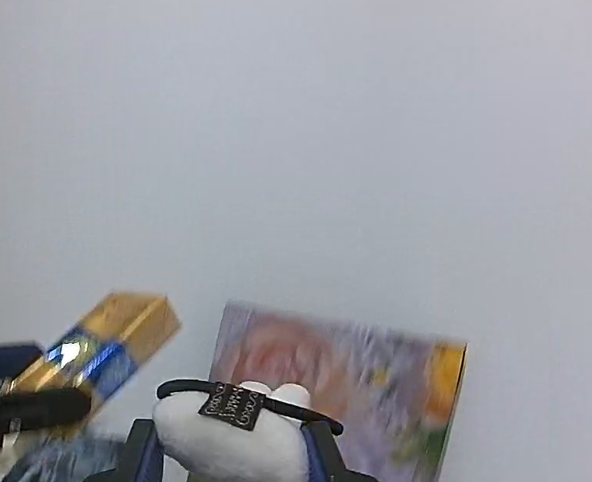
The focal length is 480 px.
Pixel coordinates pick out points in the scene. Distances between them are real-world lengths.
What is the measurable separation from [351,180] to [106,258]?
38.9cm

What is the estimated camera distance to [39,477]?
1.547 ft

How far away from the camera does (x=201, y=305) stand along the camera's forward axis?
0.628m

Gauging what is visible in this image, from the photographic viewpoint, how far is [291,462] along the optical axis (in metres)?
0.100

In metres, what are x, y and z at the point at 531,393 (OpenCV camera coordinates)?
(0.272, 0.159, 0.477)

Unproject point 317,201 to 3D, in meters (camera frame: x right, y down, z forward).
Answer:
(0.026, -0.048, 0.582)

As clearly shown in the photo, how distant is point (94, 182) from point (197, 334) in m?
0.307

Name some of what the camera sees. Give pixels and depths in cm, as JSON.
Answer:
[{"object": "white soft toy", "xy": [234, 452], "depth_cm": 9.8}, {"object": "floral lid", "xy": [343, 398], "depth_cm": 50.7}]

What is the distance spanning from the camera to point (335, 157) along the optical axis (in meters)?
0.577

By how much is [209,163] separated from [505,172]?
1.242 feet

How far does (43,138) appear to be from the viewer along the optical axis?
2.549 feet

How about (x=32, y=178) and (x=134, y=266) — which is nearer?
(x=134, y=266)

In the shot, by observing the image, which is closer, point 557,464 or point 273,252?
point 557,464

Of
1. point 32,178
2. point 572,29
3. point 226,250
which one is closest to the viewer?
point 572,29

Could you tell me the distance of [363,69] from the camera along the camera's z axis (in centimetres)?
57.0

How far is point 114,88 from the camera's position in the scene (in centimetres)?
71.8

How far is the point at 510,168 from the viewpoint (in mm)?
492

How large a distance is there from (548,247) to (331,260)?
0.253 m
